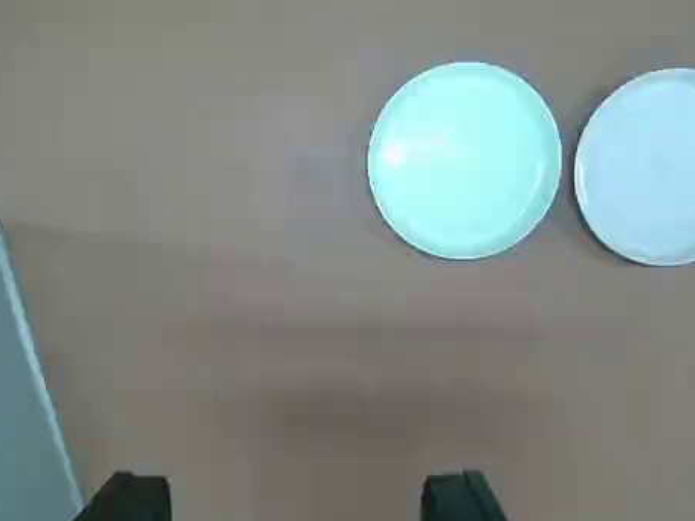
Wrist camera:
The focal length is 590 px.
Camera distance of the spot at (245, 124)? Give it in m. Digits only.
=> 0.583
So how far is the spot at (104, 378) from the spot at (245, 124)? Give it in m. Digits only.
=> 0.296
How far is it from the spot at (34, 486) over to the spot at (382, 252)? Give it in m. Digits only.
=> 0.402
